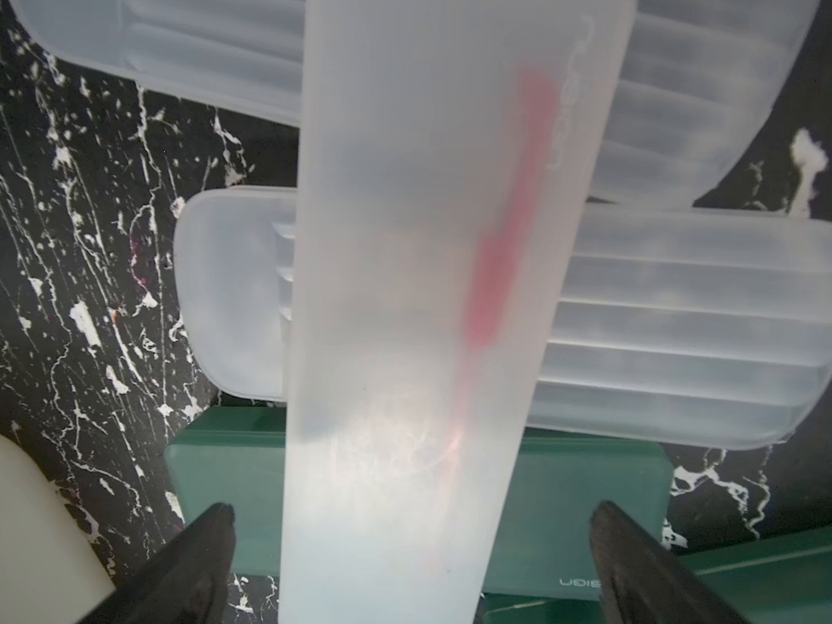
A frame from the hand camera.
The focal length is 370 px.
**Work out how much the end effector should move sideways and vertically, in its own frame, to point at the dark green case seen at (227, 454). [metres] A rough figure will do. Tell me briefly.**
You'd move 0.08 metres to the left and 0.03 metres down.

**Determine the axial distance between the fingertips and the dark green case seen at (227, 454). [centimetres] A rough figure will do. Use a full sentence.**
Depth-wise, along the approach, the dark green case seen at (227, 454) lies in front of the fingers by 5 centimetres.

